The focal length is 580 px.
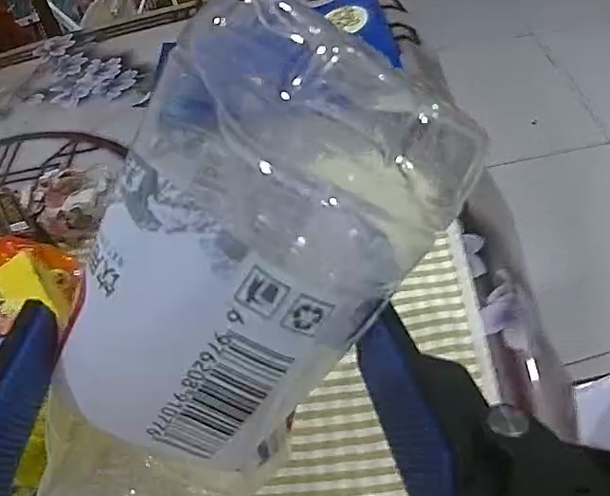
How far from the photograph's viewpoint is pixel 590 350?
111.4cm

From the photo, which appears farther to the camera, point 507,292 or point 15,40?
point 15,40

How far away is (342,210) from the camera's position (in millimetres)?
90

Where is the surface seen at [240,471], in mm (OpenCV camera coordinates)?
(-12, 48, 117)

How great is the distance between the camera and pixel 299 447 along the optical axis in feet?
1.08

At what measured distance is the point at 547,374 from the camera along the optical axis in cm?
33.4

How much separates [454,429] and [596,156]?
1592 millimetres

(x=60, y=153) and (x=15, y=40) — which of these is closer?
(x=60, y=153)

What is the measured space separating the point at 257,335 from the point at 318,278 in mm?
15

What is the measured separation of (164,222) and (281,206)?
0.02 meters

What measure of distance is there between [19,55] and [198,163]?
0.80m

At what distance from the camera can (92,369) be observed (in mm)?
108

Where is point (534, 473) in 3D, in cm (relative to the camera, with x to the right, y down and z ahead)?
(3.4, 3.3, 7.5)

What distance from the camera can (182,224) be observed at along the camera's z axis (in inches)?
3.63

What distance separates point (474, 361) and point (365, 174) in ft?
0.93

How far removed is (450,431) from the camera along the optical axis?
0.09 metres

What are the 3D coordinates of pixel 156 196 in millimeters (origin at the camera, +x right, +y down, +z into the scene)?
(-24, -8, 94)

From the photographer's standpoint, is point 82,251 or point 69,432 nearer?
point 69,432

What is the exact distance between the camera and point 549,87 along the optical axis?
65.30 inches

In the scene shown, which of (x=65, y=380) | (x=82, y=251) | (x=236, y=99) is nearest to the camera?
(x=236, y=99)

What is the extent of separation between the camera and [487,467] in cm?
8.1

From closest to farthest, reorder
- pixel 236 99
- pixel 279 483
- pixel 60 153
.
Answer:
1. pixel 236 99
2. pixel 279 483
3. pixel 60 153

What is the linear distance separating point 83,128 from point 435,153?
0.56 m
